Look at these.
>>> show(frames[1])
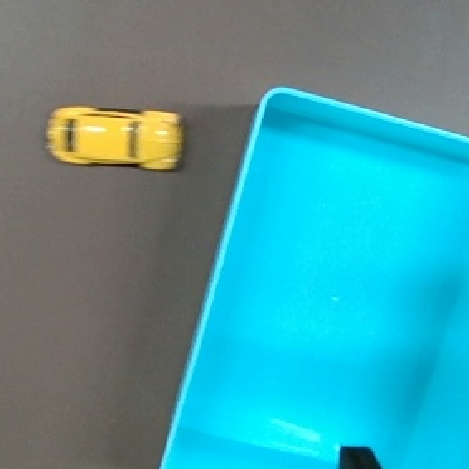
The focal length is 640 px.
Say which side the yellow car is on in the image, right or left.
left
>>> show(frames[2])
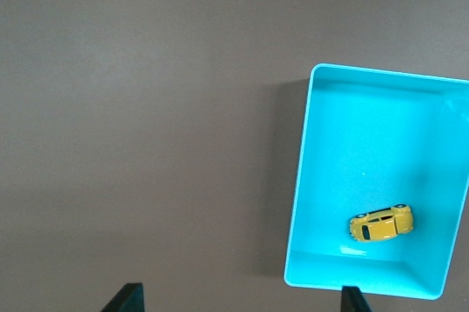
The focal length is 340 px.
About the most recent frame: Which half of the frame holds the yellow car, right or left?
right
